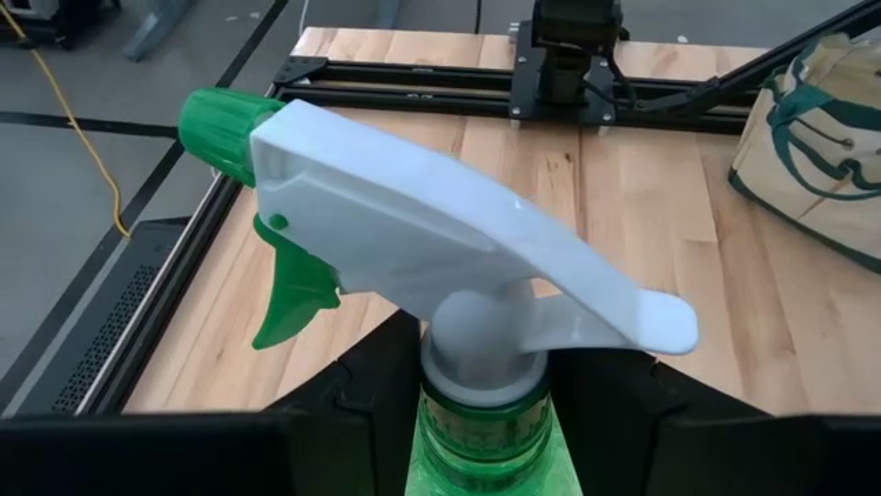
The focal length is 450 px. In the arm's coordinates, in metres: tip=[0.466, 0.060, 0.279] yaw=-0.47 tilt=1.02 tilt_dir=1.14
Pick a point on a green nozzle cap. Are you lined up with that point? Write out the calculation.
Green nozzle cap: pixel (222, 115)
Going straight down, the gripper lands at: (485, 329)
Offset right in the image: about -0.043 m
Offset up in the image: about 0.010 m
Image right, in the arm's axes = (cos(yaw), sin(yaw)) = (cos(-0.47), sin(-0.47)) = (0.892, -0.453)
Image up, in the arm's axes = (-sin(yaw), cos(yaw)) = (0.453, 0.892)
Move = offset right * image right + offset up * image up = -0.043 * (0.892, -0.453) + 0.010 * (0.453, 0.892) = (-0.034, 0.028) m
Target = tip + move = (0.466, 0.060) + (-0.034, 0.028) = (0.432, 0.088) m
Length of the move = sqrt((-0.034)^2 + 0.028^2) = 0.044 m
Lined up (within 0.02 m)? 0.044 >= 0.02, so no
